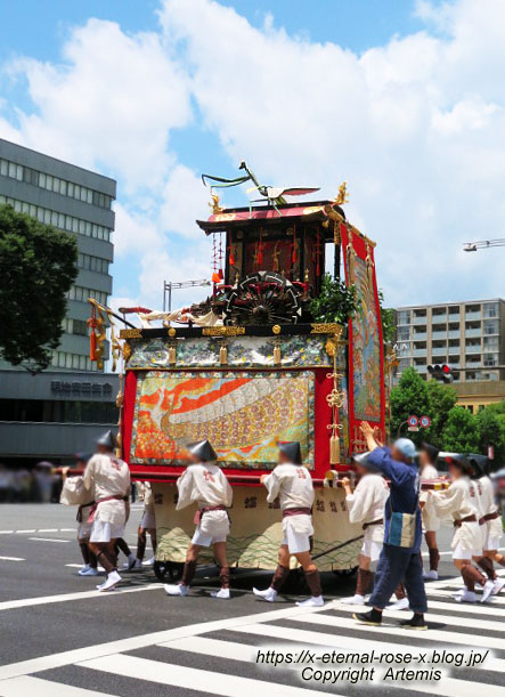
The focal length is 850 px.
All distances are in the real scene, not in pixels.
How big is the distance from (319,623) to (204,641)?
69.3 inches

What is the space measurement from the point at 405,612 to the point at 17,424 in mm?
47507

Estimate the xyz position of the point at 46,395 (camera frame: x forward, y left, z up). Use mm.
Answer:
(56281, 13611, -3083)

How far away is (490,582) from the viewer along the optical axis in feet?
37.7

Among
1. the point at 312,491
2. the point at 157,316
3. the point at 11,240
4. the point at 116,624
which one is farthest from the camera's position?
the point at 11,240

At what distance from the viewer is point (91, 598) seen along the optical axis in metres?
10.8

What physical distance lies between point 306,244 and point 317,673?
8290 mm

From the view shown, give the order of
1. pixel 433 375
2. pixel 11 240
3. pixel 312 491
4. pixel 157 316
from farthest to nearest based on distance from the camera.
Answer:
pixel 11 240 → pixel 433 375 → pixel 157 316 → pixel 312 491

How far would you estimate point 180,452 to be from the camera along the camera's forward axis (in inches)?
499

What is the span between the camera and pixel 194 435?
1259cm

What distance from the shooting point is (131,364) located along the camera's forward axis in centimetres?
1341

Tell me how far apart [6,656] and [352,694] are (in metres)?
3.04

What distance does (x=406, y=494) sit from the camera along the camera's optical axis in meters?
9.20

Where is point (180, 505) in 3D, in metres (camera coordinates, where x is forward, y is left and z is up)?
(11.41, 0.96, -2.10)

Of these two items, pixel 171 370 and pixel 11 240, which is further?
pixel 11 240

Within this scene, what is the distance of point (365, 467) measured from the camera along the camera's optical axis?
35.5ft

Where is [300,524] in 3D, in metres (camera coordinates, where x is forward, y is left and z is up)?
(10.87, -0.61, -2.24)

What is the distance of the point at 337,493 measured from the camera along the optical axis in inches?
495

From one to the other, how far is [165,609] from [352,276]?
5.82m

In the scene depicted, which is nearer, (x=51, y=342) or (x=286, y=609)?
(x=286, y=609)

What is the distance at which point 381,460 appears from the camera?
9.27 m

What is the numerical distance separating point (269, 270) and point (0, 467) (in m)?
5.50

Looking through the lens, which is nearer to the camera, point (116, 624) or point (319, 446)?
point (116, 624)
